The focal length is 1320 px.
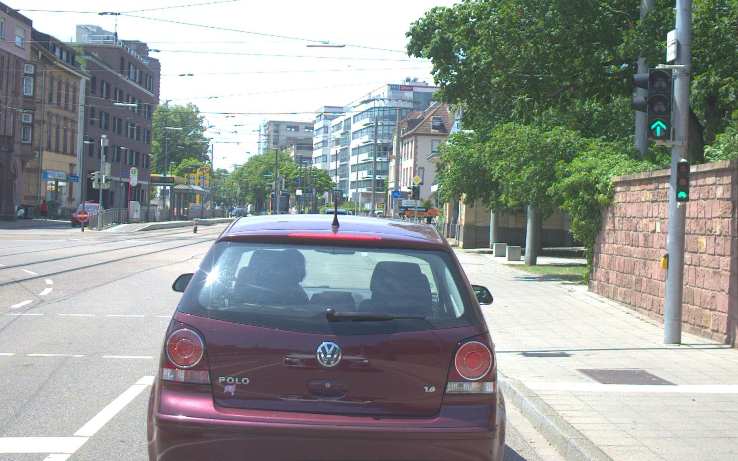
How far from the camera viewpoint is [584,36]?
28.1 m

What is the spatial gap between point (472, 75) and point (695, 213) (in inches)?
594

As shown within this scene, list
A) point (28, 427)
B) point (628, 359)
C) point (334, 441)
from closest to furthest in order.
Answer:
point (334, 441) → point (28, 427) → point (628, 359)

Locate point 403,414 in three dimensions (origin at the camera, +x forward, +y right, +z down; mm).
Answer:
(5538, 156, 787)

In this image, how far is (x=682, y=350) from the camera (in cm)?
1470

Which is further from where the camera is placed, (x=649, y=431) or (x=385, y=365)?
(x=649, y=431)

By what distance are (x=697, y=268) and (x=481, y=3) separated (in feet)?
37.7

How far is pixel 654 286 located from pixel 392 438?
14527 millimetres

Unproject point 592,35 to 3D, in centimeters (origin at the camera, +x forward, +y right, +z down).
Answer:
(2815, 484, -403)

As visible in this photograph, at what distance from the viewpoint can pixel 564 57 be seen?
26835mm

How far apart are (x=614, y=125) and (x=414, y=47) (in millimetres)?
13635

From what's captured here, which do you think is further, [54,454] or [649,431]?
[649,431]

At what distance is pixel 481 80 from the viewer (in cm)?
2984

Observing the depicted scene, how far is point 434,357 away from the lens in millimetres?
5625

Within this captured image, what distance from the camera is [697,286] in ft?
55.2

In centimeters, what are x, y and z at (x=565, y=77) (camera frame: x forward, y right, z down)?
(3193, 482, -358)

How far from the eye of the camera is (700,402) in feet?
33.8

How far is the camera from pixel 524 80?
30.0 metres

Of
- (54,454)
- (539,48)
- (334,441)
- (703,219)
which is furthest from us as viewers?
(539,48)

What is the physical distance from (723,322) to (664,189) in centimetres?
373

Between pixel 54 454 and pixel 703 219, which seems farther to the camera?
pixel 703 219

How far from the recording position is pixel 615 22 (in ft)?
86.0

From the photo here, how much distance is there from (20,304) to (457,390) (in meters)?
14.3
